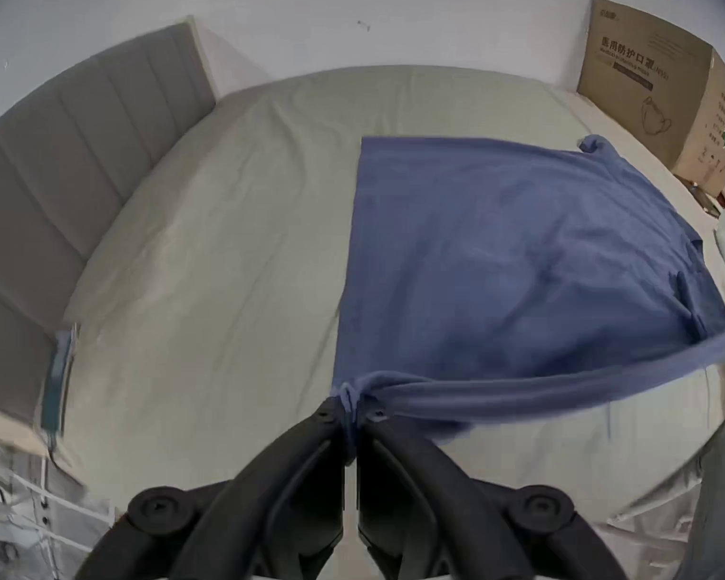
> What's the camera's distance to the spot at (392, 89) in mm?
559 mm.
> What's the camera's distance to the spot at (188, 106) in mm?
588 mm.
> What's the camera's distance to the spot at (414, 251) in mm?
266 mm.
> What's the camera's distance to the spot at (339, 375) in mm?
205 mm.
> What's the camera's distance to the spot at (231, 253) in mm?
289 mm.
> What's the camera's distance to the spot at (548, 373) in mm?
181 mm.
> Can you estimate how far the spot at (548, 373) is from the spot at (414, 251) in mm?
168 mm.
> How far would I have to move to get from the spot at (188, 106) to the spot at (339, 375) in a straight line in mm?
900 mm.
